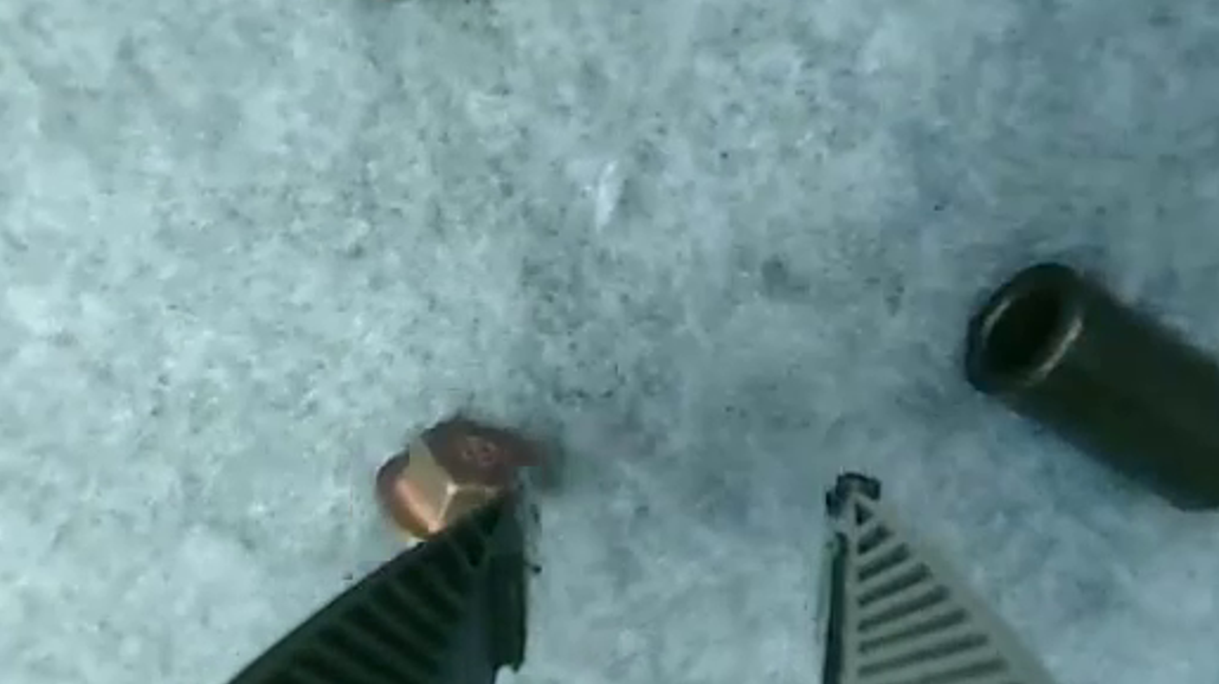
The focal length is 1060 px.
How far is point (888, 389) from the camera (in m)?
0.138
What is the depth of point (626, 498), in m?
0.143
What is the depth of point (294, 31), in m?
0.117
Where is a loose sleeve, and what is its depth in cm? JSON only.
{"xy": [1118, 382], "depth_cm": 12.6}
